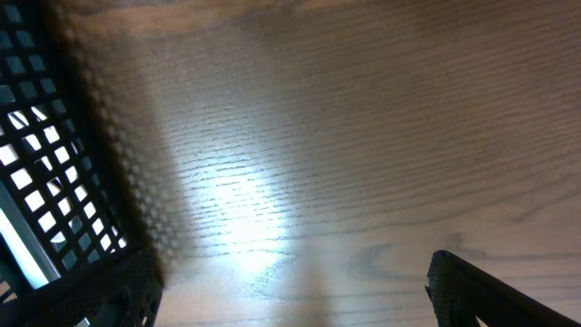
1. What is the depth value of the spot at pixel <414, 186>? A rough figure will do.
22 cm
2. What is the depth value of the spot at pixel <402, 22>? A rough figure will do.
18 cm
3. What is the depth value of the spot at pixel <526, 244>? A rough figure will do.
24 cm
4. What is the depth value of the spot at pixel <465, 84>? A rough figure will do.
19 cm
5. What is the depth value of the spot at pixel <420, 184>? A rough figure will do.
22 cm
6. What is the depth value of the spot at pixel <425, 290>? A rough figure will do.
26 cm
